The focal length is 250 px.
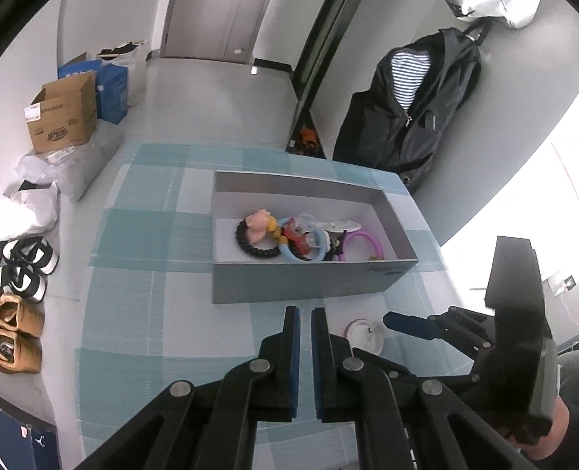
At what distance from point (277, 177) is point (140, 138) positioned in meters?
1.040

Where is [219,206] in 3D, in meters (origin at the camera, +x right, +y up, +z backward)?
(-0.070, 0.029, -0.244)

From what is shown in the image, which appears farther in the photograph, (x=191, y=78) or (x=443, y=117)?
(x=191, y=78)

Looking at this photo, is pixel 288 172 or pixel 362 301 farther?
pixel 288 172

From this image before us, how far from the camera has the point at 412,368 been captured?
0.209 m

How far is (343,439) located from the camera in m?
0.152

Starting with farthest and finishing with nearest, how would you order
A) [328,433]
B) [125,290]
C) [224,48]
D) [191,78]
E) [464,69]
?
[224,48] → [191,78] → [464,69] → [125,290] → [328,433]

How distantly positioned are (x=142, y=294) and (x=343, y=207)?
0.737 ft

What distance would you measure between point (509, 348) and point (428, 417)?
0.081 metres

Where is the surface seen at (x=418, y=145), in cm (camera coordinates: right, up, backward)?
(25.8, 18.6, -44.5)

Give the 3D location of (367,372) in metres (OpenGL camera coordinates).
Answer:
(0.025, -0.044, -0.070)

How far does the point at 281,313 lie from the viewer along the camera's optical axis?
0.215 meters

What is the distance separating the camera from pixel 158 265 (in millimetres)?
207

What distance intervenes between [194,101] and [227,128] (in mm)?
370

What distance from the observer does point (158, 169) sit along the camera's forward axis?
0.915 feet

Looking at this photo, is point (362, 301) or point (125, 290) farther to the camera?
point (362, 301)

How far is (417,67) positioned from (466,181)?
0.787ft

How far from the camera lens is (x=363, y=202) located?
0.284 meters

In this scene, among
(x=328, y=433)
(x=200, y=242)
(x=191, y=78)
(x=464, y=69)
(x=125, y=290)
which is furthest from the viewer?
(x=191, y=78)

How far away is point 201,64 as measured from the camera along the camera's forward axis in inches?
67.94

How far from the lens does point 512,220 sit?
0.347 metres

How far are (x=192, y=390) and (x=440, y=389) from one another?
0.254ft

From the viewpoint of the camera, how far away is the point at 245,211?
0.847 feet
